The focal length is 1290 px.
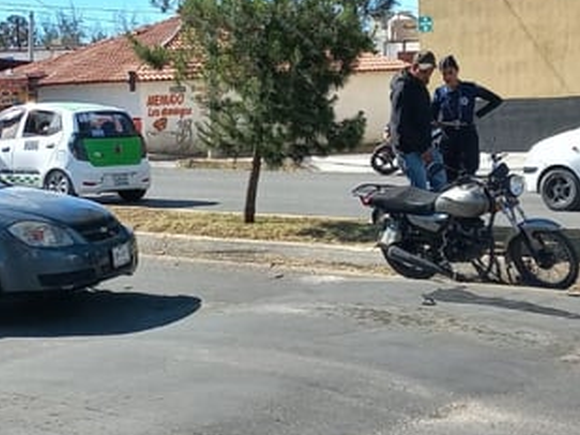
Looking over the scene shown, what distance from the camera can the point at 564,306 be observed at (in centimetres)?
920

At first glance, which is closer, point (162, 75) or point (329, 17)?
point (329, 17)

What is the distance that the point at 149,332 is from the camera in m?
8.72

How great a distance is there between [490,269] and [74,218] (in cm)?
334

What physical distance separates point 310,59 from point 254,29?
65 centimetres

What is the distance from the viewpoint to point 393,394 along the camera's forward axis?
269 inches

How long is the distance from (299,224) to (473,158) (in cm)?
245

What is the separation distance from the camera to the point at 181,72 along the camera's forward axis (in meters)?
13.6

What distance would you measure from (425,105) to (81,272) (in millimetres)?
3937

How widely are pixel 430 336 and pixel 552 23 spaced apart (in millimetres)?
24155

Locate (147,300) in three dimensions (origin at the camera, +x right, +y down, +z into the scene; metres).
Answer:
(-1.12, 0.65, 10.03)

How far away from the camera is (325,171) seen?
2737 cm

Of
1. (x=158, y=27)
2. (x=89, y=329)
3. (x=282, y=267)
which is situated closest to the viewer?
(x=89, y=329)

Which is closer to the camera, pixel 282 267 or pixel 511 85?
pixel 282 267

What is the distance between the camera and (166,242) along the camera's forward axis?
13.0 m

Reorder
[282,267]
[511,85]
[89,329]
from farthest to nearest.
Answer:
[511,85] > [282,267] > [89,329]

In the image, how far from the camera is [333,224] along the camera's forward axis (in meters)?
13.6

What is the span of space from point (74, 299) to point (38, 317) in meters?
0.69

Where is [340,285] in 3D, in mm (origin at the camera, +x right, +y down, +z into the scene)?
(399, 543, 10389)

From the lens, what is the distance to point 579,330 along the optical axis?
840cm

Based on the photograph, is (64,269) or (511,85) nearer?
(64,269)

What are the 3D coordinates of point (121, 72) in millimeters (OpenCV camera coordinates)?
(-5000, -4300, 37651)

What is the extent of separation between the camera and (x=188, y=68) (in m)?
13.5
